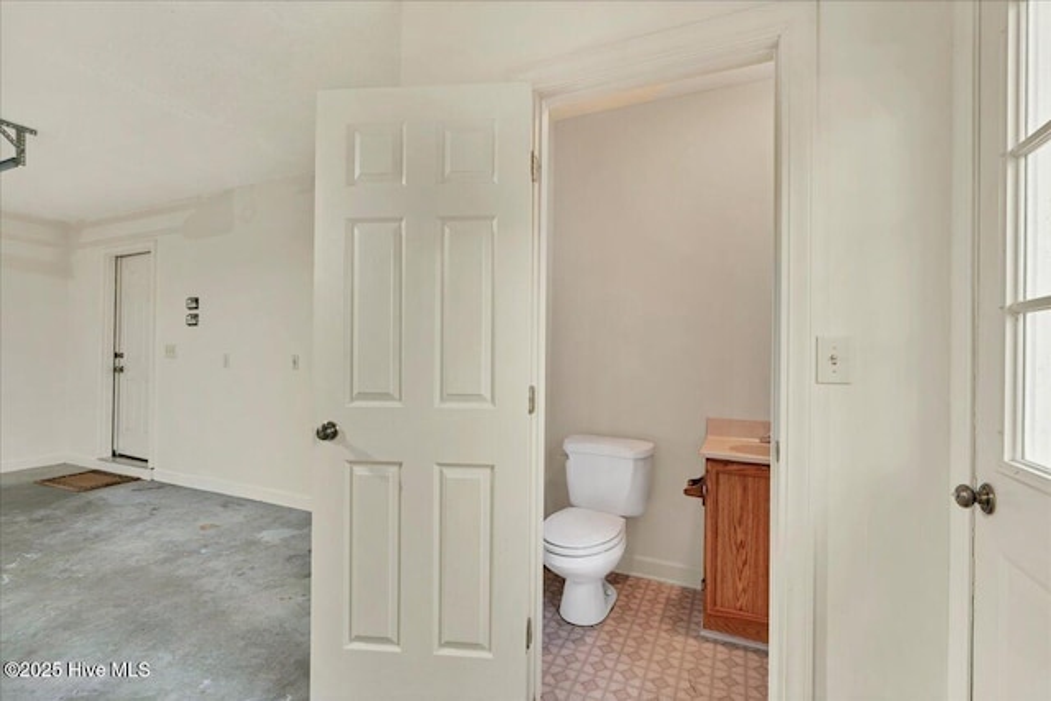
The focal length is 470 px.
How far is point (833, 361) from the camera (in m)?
1.14
